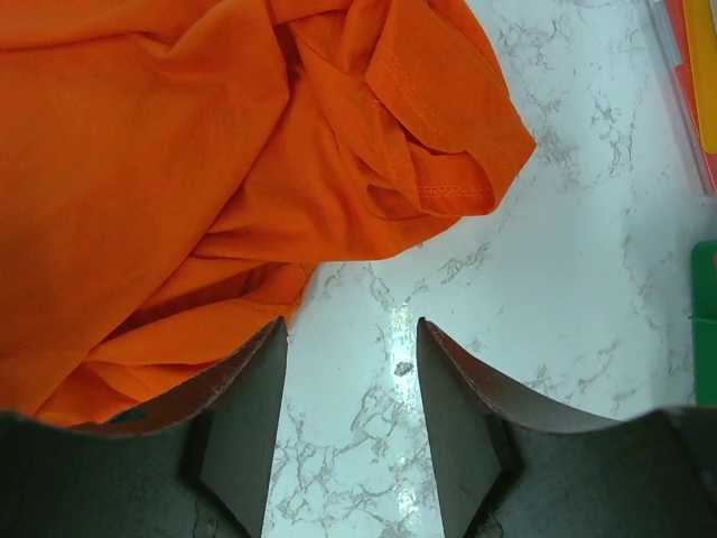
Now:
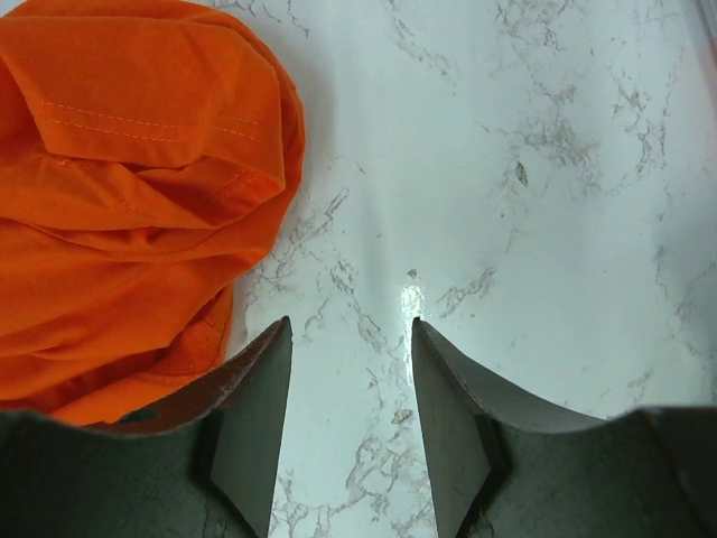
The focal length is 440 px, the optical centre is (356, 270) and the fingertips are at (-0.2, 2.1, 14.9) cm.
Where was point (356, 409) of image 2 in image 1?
[364, 360]
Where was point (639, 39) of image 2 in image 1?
[612, 66]
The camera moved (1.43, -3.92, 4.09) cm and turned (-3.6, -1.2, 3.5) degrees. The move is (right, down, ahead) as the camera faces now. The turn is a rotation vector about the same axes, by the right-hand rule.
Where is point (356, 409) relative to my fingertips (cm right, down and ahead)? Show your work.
Same point in image 1: (364, 360)
Lens distortion: small
Without the rotation = (364, 360) rotated by (3.6, 1.2, -3.5) degrees = (378, 331)
Disparity in y = 331 - 409 = -78 px
Pixels from centre = 331 - 270 = 61 px
Depth = (focal length * move down - pixels from centre * move ahead) / disparity = (440 * (-3.92) - 61 * 4.09) / (-78) = (-1724.8 - 249.49) / (-78) = -1974.29 / (-78) = 25.3 cm
Right of the camera = (x - centre x) * depth / focal length = (356 - 356) * 25.3 / 440 = 0.0 cm
Down from the camera = (y - centre y) * depth / focal length = (409 - 270) * 25.3 / 440 = 8.0 cm
From the fingertips = (right, down, depth) - fingertips = (0.0, 8.0, 25.3) - (-0.2, 2.1, 14.9) = (0.2, 5.9, 10.4) cm
Between the fingers? no
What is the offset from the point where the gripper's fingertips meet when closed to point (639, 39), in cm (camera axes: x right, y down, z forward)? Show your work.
Same point in image 1: (612, 66)
Lens distortion: small
Without the rotation = (612, 66) rotated by (3.6, 1.2, -3.5) degrees = (619, 12)
Disparity in y = 12 - 39 = -27 px
Pixels from centre = 12 - 270 = -258 px
Depth = (focal length * move down - pixels from centre * move ahead) / disparity = (440 * (-3.92) - (-258) * 4.09) / (-27) = (-1724.8 - (-1055.22)) / (-27) = -669.58 / (-27) = 24.8 cm
Right of the camera ~ 16.2 cm
Down from the camera ~ -13.2 cm
From the fingertips = (right, down, depth) - fingertips = (16.2, -13.2, 24.8) - (-0.2, 2.1, 14.9) = (16.4, -15.3, 9.9) cm
Between the fingers? no
